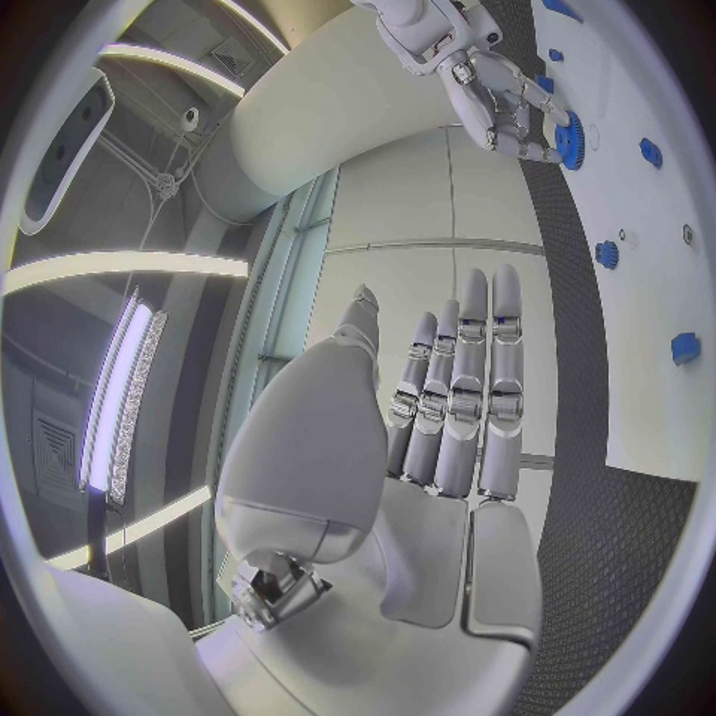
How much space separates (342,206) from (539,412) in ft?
4.376

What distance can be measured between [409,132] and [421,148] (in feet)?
0.443

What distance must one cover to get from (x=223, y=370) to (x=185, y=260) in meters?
0.685

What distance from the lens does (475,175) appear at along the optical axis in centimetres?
81.5

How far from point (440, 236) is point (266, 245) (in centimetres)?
131.7

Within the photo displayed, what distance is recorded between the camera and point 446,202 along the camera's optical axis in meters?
0.858

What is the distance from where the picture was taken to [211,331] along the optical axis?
1.413 meters

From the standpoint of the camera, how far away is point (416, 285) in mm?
864

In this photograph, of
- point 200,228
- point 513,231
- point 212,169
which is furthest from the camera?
point 200,228

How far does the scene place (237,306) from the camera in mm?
1351

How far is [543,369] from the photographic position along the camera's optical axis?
24.49 inches

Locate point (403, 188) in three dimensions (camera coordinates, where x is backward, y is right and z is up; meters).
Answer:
(-0.966, 0.230, 0.750)

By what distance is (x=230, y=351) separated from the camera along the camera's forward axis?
133.4 centimetres

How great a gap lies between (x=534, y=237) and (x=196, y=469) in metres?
2.560

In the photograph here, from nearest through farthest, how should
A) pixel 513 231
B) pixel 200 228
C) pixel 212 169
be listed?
pixel 513 231 → pixel 212 169 → pixel 200 228

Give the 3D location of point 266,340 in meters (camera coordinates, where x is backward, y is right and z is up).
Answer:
(-1.623, -0.814, 0.117)

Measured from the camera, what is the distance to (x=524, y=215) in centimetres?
69.8

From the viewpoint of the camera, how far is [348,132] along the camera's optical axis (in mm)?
835

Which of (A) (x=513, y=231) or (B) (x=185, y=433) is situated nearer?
(A) (x=513, y=231)

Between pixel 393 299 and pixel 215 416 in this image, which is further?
pixel 215 416

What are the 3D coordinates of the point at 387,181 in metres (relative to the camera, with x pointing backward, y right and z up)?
(-1.018, 0.147, 0.829)

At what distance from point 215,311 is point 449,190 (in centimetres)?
181.7
